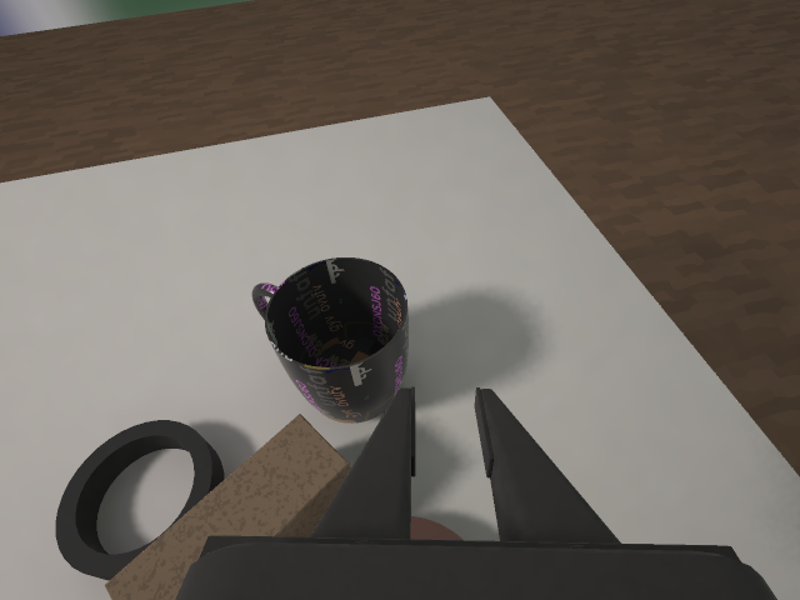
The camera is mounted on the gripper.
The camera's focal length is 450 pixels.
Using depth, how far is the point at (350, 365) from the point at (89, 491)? 21.0 centimetres.
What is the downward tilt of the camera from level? 50 degrees.
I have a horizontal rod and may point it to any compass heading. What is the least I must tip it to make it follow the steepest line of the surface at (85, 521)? 90 degrees.
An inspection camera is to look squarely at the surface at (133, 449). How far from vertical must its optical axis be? 89 degrees.
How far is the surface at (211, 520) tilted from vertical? 90 degrees.
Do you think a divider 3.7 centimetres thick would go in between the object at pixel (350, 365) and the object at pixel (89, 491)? Yep.
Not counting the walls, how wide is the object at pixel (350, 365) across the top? 9.2 centimetres.
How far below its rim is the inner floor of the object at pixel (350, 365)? 9.0 centimetres.
